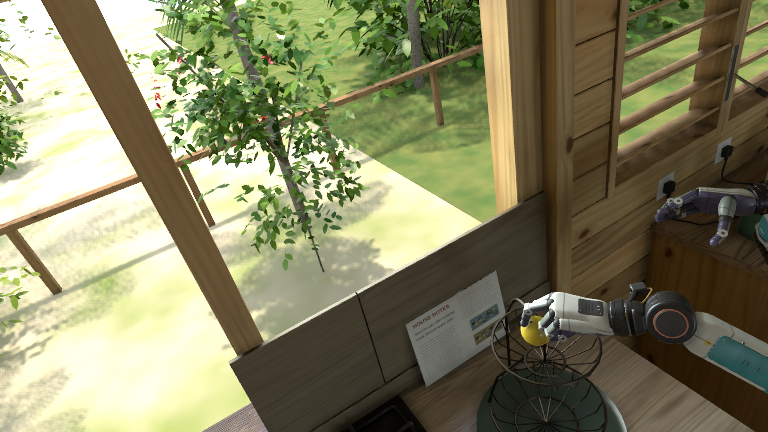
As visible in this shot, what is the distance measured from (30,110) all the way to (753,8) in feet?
53.42

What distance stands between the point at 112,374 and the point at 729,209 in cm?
368.9

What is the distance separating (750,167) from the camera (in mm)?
1772

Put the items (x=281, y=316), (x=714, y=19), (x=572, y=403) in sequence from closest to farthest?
(x=572, y=403) < (x=714, y=19) < (x=281, y=316)

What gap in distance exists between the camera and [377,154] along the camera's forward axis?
5.46m

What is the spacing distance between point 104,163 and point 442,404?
776.4 cm

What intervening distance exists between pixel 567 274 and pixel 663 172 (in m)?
0.52

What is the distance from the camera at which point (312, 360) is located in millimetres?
1054

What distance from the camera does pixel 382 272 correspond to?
11.803ft

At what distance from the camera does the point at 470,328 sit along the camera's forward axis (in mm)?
1266

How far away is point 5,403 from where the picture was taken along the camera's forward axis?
127.12 inches

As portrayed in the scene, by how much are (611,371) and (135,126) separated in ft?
3.92

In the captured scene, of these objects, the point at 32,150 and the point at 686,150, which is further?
the point at 32,150

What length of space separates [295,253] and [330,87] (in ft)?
6.45

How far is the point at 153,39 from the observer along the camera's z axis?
69.358 feet

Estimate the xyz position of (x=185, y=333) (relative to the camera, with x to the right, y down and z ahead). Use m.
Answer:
(-1.500, 0.888, 3.465)

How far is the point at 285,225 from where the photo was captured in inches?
139.87

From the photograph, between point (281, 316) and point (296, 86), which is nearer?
point (296, 86)

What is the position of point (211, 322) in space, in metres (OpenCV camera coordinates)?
(-1.321, 0.816, 3.511)

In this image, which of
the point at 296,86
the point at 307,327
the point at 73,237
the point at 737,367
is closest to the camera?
the point at 737,367

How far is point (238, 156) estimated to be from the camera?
2792 millimetres

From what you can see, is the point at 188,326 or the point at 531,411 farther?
the point at 188,326

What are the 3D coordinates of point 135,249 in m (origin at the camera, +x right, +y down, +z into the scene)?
(-2.560, 0.345, 4.723)
